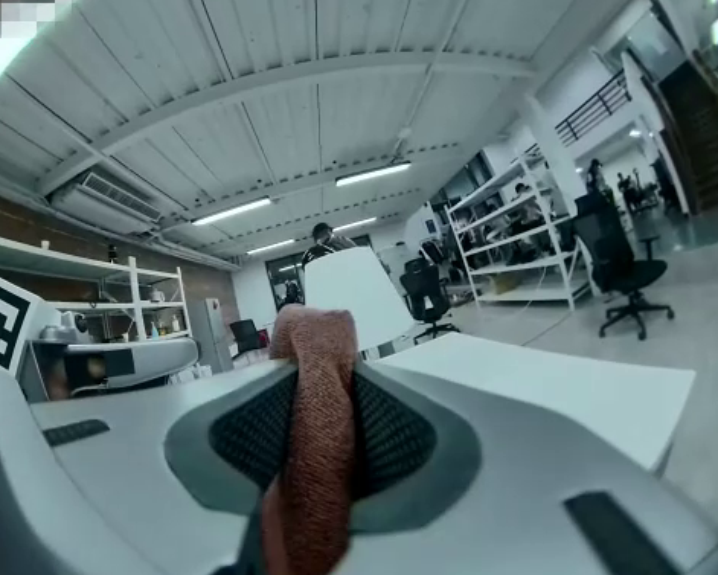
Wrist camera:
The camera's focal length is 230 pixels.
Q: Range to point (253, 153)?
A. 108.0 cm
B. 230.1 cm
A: B
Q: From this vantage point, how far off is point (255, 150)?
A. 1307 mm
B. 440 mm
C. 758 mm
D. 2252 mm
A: D
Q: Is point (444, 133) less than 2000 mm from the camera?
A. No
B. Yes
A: A
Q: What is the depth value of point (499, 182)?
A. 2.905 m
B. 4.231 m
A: A
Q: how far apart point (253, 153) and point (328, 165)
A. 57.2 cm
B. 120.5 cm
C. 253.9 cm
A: B
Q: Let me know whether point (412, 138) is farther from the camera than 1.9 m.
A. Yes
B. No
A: A
